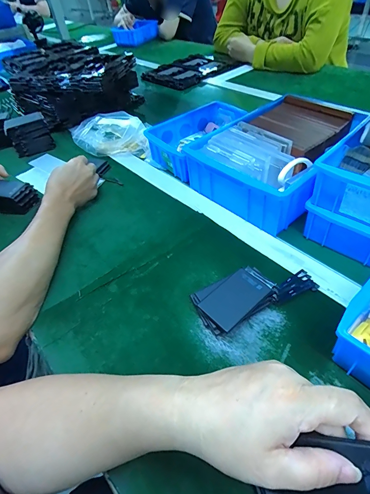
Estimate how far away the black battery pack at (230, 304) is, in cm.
33.9
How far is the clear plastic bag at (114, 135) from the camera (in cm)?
63.9
